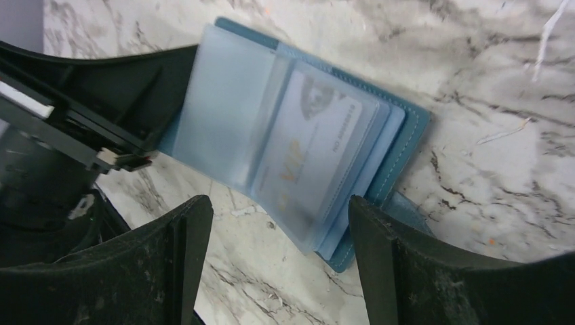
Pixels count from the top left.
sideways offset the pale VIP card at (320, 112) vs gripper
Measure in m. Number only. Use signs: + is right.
+0.022
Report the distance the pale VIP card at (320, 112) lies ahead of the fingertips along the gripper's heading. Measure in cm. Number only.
4.1
